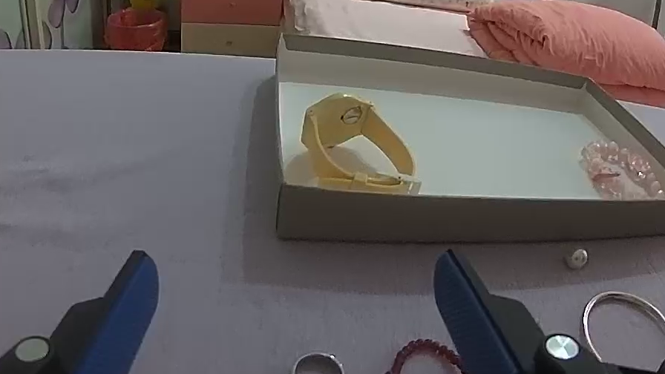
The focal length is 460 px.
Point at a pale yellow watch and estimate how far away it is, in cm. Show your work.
Position in the image: (334, 119)
Opposite edges: (301, 138), (407, 146)
Size in the image = sqrt((407 - 301)^2 + (146 - 138)^2) = 106 px
Actual size: about 6.3 cm
Depth = focal length * actual size / size in the image = 460 * 6.3 / 106 = 27.3 cm
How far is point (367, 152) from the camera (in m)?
0.30
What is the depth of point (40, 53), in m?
0.39
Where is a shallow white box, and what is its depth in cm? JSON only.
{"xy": [494, 136], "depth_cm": 34.3}
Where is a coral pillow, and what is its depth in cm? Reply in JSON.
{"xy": [594, 41], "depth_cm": 110.8}
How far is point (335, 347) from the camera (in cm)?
17.7
